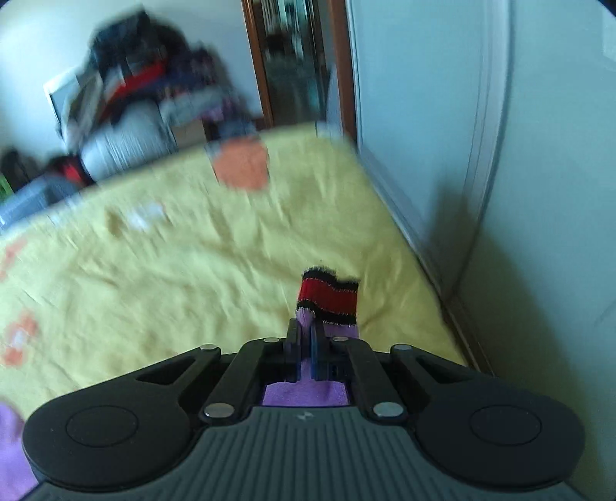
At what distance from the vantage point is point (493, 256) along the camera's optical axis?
0.422 m

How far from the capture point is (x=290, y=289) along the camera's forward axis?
0.230 meters

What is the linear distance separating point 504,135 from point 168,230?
483 mm

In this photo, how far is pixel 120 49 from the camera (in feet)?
3.588

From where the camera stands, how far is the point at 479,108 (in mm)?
367

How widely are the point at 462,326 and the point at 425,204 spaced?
312 mm

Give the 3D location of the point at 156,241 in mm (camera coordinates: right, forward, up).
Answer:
(-174, 304, 21)

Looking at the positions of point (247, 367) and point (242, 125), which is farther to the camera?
point (242, 125)

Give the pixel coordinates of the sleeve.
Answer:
(331,330)

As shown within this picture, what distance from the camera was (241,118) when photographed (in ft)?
6.091

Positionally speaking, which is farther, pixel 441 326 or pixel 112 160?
pixel 112 160

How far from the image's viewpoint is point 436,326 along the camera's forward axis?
19.5 cm

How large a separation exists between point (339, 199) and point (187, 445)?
11.15 inches

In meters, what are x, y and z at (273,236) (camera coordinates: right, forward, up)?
(-0.031, 0.275, 0.022)

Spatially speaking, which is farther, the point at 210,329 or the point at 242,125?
the point at 242,125

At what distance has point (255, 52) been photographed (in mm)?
1676

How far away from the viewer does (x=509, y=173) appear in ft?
1.116

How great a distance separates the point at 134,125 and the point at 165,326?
1749 millimetres
